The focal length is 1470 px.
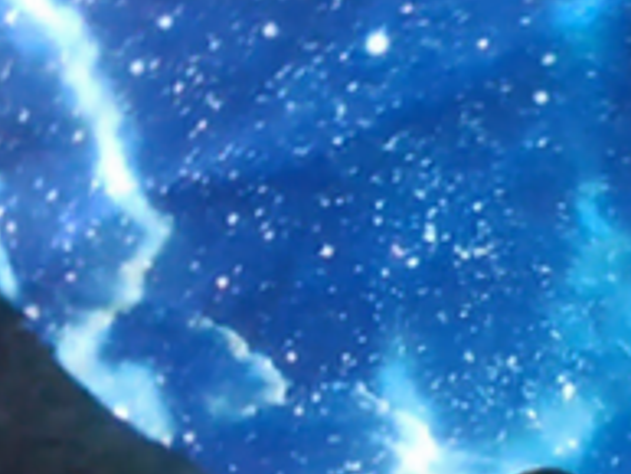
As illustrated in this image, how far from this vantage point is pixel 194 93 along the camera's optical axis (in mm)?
348

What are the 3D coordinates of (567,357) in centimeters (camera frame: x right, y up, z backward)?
(6.2, -3.1, -36.8)

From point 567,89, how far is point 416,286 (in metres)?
0.061

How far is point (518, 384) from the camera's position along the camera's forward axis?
372mm

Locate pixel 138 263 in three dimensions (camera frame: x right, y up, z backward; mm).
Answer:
(-41, -6, -365)

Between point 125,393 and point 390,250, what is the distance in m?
0.074

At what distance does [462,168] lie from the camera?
35.0 cm

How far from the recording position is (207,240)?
362mm

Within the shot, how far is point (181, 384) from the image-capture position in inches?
14.85

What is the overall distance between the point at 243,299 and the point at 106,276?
32 millimetres

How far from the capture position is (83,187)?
359mm

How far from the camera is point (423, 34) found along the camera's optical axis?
0.339 metres

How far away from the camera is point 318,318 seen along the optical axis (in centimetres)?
36.8

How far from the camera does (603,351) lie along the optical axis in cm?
36.6

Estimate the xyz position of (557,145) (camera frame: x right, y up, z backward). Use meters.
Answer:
(0.057, 0.022, -0.346)

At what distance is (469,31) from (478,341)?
0.080 m
